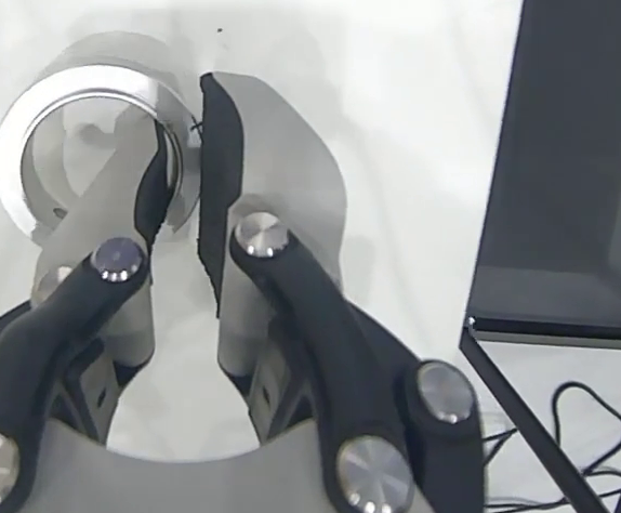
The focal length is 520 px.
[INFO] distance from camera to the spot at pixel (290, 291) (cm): 8.3
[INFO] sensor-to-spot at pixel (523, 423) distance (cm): 68.3
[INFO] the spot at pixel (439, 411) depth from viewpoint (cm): 8.0
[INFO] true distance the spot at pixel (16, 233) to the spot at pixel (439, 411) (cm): 11.3
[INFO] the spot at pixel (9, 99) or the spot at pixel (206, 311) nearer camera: spot at pixel (9, 99)
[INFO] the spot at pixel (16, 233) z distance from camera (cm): 13.3
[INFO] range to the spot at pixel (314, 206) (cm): 9.6
